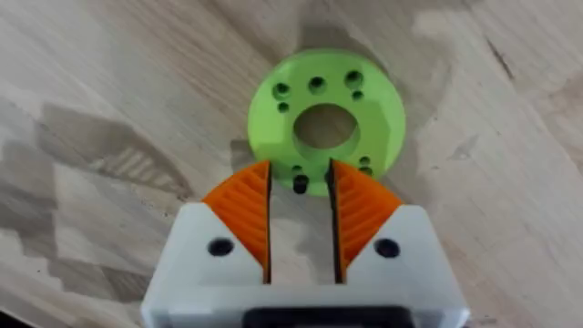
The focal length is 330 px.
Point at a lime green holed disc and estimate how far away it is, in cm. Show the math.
Location: (322, 76)
Edges: (251, 144), (398, 95)
Size in pixels = √((398 - 251)² + (144 - 95)²) = 155 px
True size ≈ 9.2 cm
Distance = focal length × true size / size in pixels = 330 × 9.2 / 155 = 19.6 cm
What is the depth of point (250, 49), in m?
0.18
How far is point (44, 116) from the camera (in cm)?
21.2
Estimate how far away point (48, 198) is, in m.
0.24
